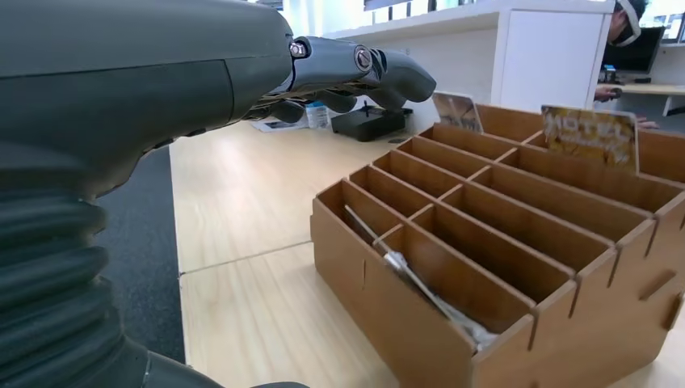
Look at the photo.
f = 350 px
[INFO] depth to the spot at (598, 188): 8 in
